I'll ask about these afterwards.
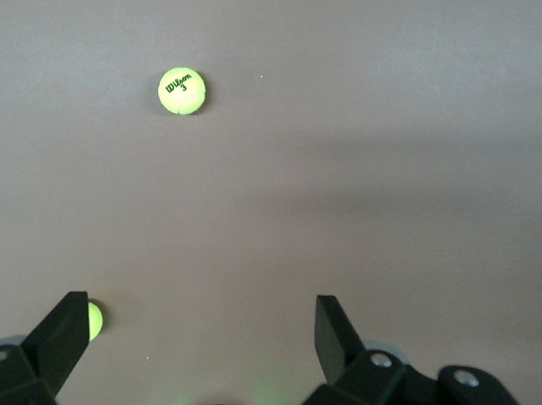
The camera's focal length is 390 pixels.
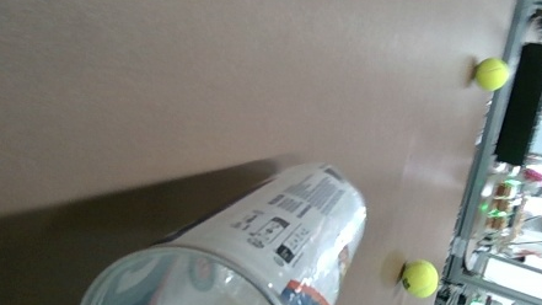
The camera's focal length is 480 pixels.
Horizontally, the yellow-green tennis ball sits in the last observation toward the right.
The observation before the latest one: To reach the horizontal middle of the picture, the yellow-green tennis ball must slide right.
